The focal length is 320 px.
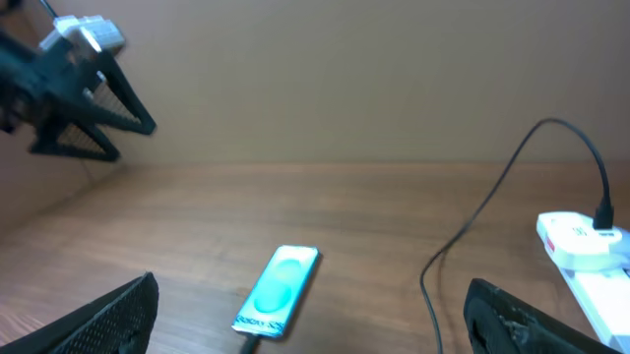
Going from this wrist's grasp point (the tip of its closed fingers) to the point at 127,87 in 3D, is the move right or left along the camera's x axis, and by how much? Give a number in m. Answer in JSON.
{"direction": "left", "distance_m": 0.169}

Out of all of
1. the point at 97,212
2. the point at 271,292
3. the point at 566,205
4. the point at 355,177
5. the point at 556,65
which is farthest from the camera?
the point at 97,212

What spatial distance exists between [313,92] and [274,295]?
0.428 meters

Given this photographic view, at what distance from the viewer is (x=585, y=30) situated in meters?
0.462

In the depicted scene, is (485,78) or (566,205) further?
(485,78)

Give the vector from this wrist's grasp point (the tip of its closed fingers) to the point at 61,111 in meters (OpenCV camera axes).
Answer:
(-0.197, -0.086, 0.154)

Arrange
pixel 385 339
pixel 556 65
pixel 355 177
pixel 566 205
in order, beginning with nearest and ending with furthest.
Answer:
pixel 385 339, pixel 566 205, pixel 556 65, pixel 355 177

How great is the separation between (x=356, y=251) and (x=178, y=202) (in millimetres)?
461

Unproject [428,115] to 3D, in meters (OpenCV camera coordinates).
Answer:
(0.223, -0.116, 0.609)

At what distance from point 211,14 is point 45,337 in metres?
0.740

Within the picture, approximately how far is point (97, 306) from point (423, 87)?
0.606m

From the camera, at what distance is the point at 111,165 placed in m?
1.036

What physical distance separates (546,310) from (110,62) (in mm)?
483

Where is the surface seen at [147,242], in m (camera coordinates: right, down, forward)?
(-0.313, 0.126, 0.604)

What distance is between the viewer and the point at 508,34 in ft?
1.637

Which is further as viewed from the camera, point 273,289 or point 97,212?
point 97,212

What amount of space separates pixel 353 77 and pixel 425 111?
6.05 inches

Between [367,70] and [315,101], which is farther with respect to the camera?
[315,101]

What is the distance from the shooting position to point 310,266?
44.3cm

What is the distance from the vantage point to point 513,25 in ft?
1.608

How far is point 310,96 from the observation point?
0.685 metres

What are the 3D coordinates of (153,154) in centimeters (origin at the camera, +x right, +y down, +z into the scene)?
(-49.4, -6.6, 98.9)

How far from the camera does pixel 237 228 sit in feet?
1.903

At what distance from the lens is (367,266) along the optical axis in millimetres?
432

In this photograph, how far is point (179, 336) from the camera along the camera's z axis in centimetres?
39.2

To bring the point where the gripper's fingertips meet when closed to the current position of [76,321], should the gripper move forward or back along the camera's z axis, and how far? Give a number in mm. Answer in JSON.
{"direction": "back", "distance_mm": 30}

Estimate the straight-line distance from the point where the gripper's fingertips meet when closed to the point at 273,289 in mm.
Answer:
349
